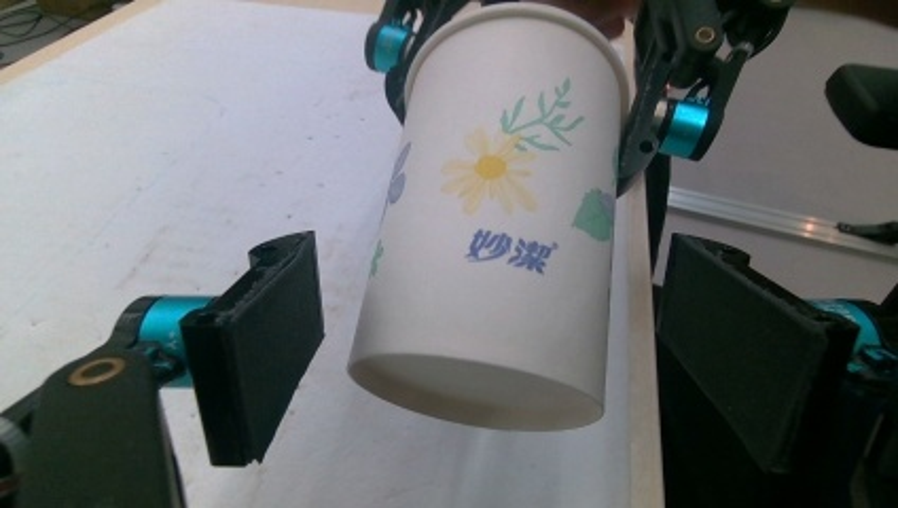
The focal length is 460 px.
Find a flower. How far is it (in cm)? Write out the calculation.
Position in the image: (488, 176)
Edges: (443, 171), (526, 171)
Size in the image = 526 − 443 = 83 px
Real size ≈ 1.5 cm
Distance = focal length × real size / size in the image = 460 × 1.5 / 83 = 8.3 cm
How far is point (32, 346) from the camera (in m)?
0.216
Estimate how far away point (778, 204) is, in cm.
117.9
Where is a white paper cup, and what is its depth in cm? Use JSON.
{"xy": [477, 350], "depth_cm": 7.1}
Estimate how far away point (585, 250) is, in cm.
8.2
